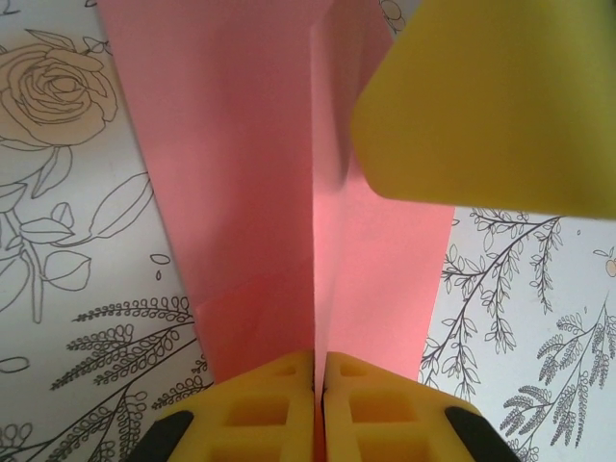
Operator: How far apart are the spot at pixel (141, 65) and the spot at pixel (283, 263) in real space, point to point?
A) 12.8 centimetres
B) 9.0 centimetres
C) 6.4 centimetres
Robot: C
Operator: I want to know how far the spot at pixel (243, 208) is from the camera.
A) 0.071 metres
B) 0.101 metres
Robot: B
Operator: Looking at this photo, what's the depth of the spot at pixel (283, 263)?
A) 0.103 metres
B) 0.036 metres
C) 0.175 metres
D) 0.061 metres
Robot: A
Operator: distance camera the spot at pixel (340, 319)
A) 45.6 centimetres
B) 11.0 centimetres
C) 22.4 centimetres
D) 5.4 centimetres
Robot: B
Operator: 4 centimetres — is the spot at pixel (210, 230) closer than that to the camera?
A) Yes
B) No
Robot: B
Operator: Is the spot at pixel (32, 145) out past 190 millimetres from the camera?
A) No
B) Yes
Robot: A
